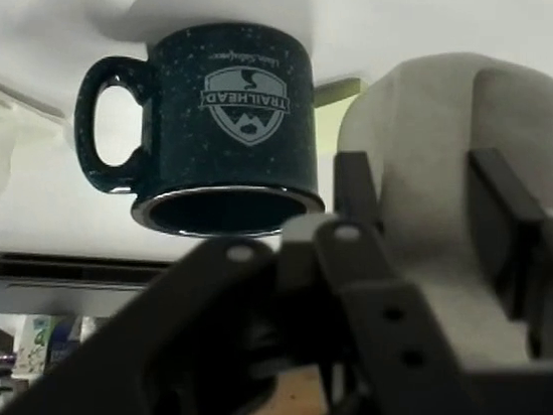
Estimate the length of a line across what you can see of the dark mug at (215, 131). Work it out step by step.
True size ~ 12.2 cm
Edges: (76, 143), (312, 123)
Size in the image = sqrt((312 - 76)**2 + (143 - 123)**2) = 237 px
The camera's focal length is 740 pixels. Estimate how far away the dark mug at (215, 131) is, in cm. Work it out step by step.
Depth = focal length * true size / size in the image = 740 * 12.2 / 237 = 38.1 cm
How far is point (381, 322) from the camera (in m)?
0.095
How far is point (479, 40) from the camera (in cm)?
42.9
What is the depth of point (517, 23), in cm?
41.1
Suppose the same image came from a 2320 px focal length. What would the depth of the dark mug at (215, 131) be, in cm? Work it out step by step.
Depth = focal length * true size / size in the image = 2320 * 12.2 / 237 = 119.4 cm
